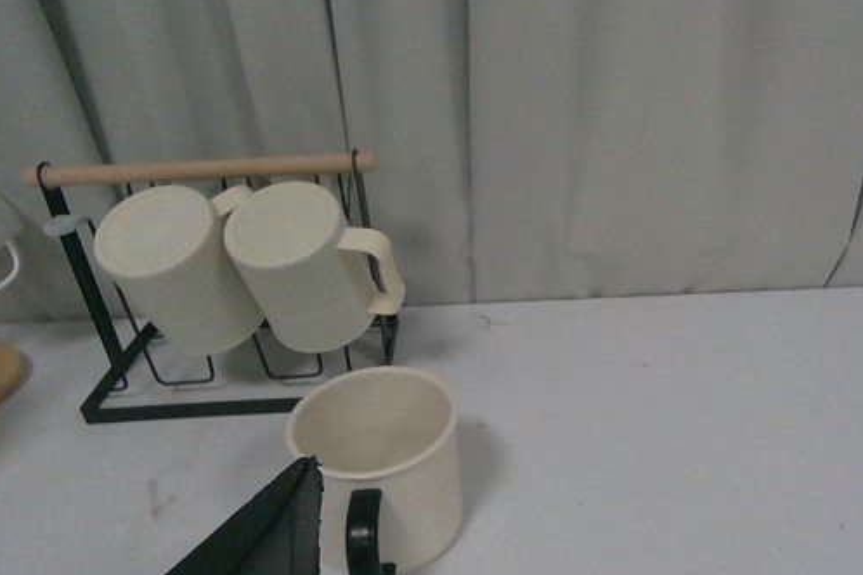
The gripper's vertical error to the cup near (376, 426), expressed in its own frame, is 9 in down.
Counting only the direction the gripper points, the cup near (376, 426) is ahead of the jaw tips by 10 in.
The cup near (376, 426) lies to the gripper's left.
